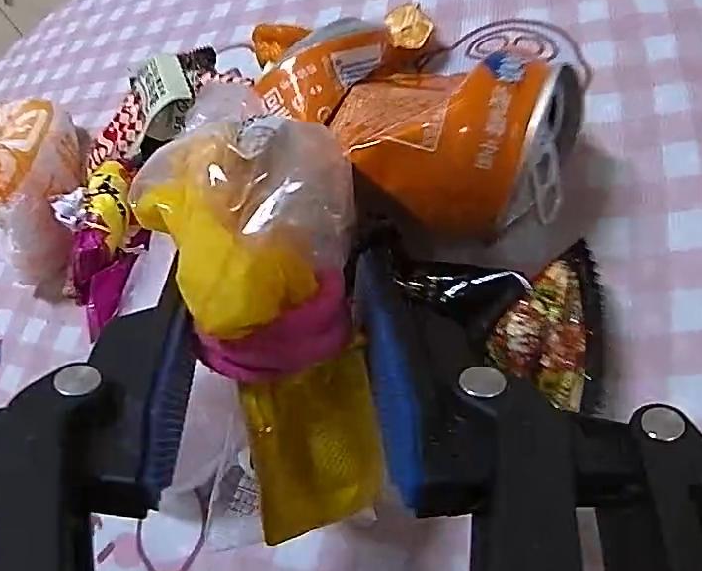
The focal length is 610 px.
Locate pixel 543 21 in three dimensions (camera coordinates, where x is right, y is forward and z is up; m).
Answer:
(0.077, 0.212, 0.097)

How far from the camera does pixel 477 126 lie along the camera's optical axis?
13.2 centimetres

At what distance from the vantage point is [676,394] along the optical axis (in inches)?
5.50

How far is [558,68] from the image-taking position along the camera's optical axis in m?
0.14

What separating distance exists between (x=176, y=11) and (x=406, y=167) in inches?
10.01

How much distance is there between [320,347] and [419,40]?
14.8 centimetres

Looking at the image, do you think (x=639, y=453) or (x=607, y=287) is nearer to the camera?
(x=639, y=453)

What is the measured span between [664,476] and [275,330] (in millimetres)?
68

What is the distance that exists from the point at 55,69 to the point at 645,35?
0.35m

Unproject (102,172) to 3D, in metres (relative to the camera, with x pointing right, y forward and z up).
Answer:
(-0.085, 0.194, 0.036)

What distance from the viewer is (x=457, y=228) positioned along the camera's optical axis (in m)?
0.14

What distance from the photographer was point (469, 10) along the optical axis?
9.04 inches

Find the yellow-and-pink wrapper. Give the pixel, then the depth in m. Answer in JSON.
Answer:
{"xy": [267, 285], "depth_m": 0.104}

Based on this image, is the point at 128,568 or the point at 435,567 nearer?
the point at 435,567

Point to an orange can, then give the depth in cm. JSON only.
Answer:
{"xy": [434, 137], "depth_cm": 13.3}

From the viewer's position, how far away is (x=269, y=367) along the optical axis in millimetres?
107

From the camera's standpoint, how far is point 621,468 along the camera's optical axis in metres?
0.08

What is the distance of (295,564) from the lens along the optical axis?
15.7 centimetres

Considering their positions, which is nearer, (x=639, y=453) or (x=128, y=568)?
(x=639, y=453)
